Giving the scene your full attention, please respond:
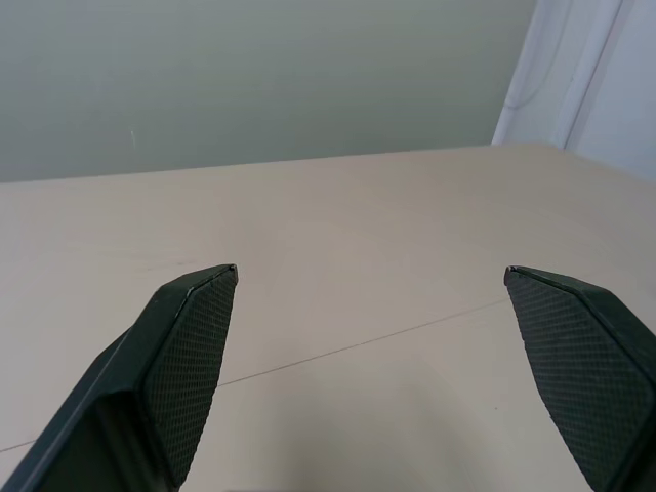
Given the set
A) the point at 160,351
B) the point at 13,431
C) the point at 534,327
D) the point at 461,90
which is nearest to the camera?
the point at 160,351

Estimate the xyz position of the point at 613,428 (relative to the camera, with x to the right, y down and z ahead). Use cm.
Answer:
(4.6, 3.0, 6.5)

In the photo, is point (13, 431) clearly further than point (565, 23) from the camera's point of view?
No

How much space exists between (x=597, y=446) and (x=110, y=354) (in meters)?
0.083

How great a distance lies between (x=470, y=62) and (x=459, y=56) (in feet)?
0.133

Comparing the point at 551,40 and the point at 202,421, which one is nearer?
the point at 202,421

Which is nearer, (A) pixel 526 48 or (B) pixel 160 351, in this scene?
(B) pixel 160 351

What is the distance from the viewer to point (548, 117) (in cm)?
103.1

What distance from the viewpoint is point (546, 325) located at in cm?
8.5

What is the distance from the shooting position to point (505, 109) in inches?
42.87

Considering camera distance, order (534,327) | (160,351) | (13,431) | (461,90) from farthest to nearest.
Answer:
(461,90) → (13,431) → (534,327) → (160,351)

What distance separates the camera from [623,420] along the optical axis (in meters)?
0.063

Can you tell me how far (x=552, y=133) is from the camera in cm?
103.2

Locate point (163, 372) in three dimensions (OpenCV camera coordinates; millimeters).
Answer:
(-26, 20, 63)

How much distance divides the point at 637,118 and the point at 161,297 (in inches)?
43.51

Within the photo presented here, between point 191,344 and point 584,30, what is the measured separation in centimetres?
116.9

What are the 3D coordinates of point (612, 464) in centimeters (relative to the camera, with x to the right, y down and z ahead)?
(4.6, 3.5, 6.5)

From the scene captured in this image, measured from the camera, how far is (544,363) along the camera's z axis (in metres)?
0.085

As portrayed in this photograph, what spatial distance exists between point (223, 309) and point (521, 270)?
0.234 feet

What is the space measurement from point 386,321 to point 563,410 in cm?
26.6

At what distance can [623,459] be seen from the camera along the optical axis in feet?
0.205

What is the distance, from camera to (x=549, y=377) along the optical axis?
3.27 inches

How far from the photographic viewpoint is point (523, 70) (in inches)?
40.50
